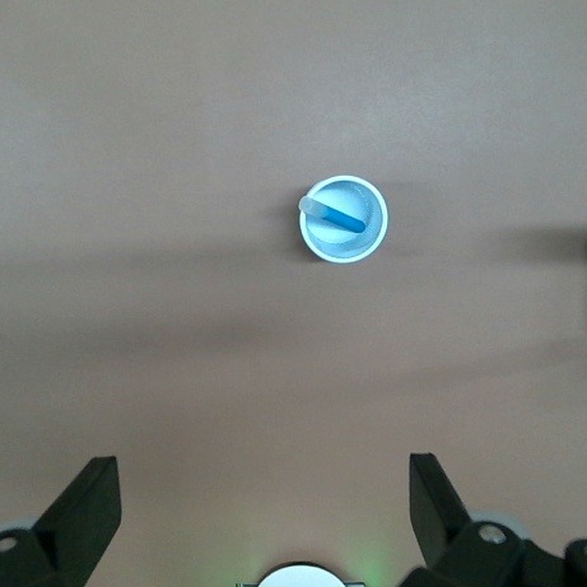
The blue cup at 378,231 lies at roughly 512 mm from the camera.
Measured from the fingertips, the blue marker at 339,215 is 406 mm away.
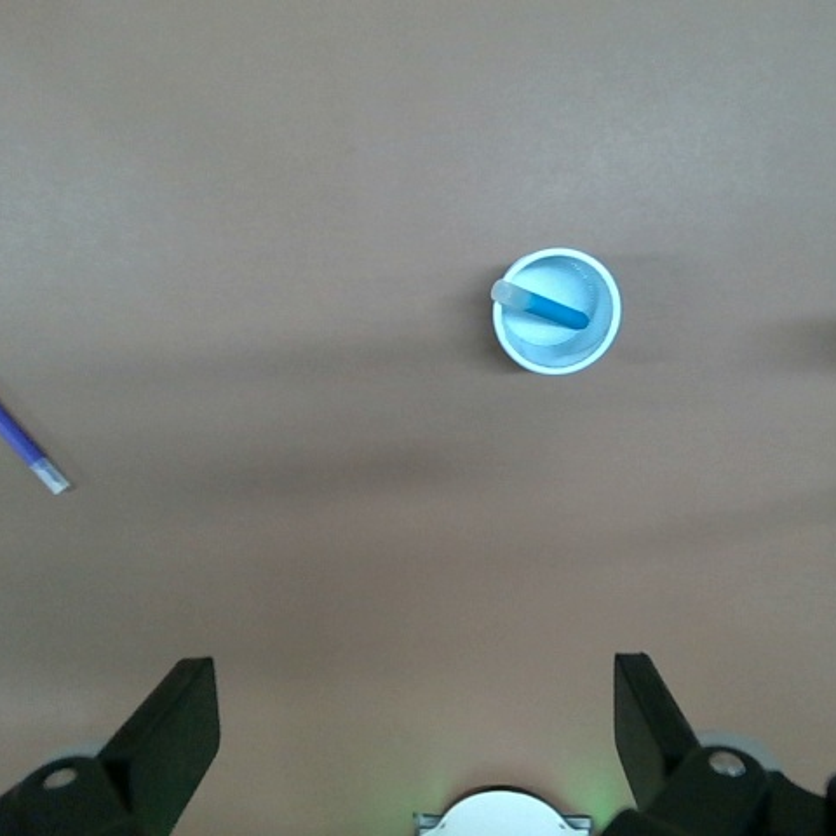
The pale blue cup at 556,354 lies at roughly 534 mm from the camera.
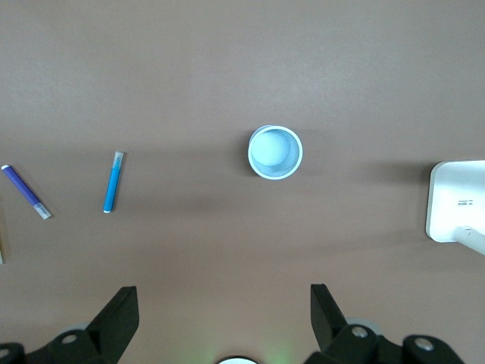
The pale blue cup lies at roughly 571 mm from the camera.
